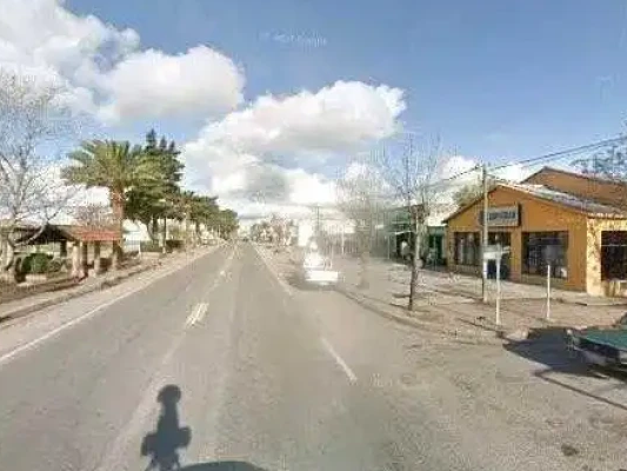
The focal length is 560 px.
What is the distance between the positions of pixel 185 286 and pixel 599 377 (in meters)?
20.0

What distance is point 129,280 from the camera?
1205 inches

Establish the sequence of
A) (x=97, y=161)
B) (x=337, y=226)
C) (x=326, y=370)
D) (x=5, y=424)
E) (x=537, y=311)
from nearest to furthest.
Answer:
(x=5, y=424) < (x=326, y=370) < (x=537, y=311) < (x=97, y=161) < (x=337, y=226)

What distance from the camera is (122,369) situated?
9564 mm

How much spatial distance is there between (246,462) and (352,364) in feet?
15.5

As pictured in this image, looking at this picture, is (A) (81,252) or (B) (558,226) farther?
(A) (81,252)

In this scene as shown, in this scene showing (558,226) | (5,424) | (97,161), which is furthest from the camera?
(97,161)

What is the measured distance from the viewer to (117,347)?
11.5 meters

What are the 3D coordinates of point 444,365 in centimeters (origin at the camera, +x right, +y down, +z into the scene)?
(245, 244, 1038)

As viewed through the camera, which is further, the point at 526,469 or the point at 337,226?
the point at 337,226

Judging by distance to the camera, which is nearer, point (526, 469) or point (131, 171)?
point (526, 469)

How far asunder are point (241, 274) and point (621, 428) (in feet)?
94.5

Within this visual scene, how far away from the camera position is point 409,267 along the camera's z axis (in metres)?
39.3

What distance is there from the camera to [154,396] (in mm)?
7885

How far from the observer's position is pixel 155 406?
7402 millimetres

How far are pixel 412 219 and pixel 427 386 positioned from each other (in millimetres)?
11899

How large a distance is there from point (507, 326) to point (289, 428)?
32.3 feet

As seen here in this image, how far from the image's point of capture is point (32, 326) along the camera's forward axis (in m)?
15.0

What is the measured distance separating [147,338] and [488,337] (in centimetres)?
813

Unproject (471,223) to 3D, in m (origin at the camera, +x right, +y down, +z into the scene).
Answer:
(9.71, -0.76, 33.97)

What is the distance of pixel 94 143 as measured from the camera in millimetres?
40043

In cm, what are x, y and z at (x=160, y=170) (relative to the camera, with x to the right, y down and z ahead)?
(-1368, -585, 5055)

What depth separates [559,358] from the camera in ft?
37.2
